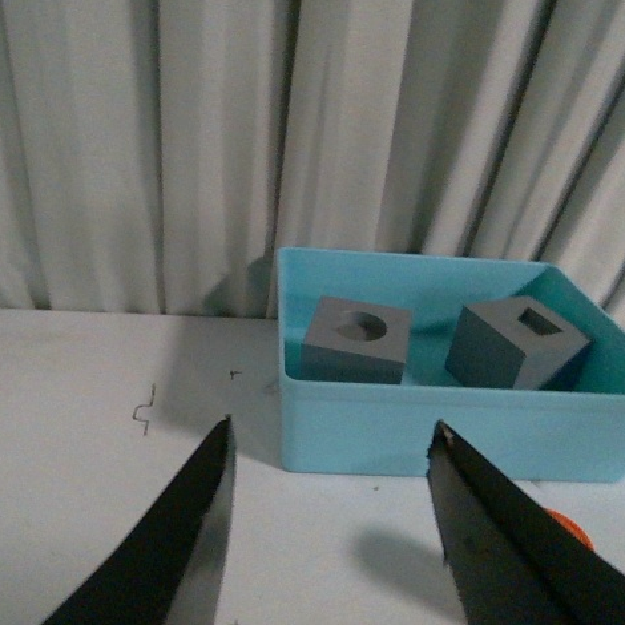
So is the square-recess gray cube at (358, 339) left of the fingers, or right of them?
right
How far should the end effector advance along its axis to be level with the square-recess gray cube at (358, 339)? Report lengths in cm.
32.2
With depth held fixed, what translation aligns the gripper with the blue box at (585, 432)? Report lengths in cm.
23.6 to the right, 21.7 down
